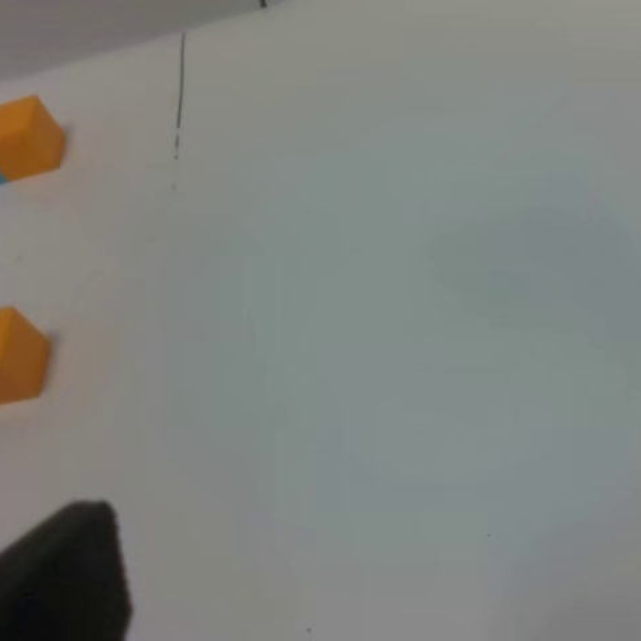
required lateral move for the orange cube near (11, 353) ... Left.
